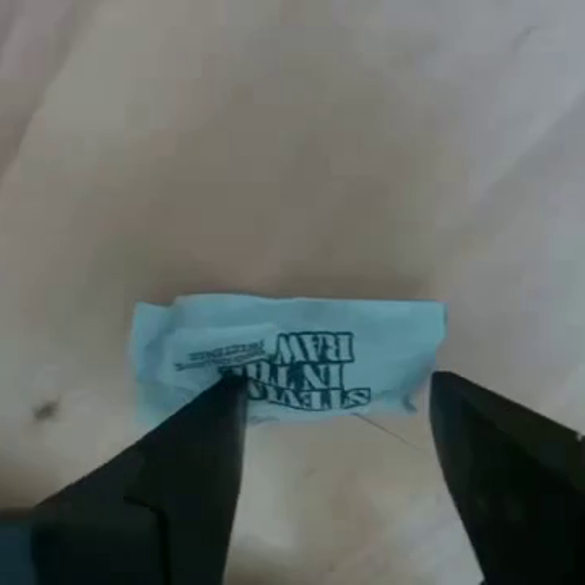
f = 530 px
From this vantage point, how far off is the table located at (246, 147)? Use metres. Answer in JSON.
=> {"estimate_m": 0.085}
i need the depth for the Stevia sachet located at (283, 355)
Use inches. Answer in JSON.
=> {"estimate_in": 4.1}
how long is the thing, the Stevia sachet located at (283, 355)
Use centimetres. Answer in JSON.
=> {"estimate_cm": 6.1}
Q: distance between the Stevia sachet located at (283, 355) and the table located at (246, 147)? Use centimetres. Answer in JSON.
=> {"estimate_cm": 4.0}
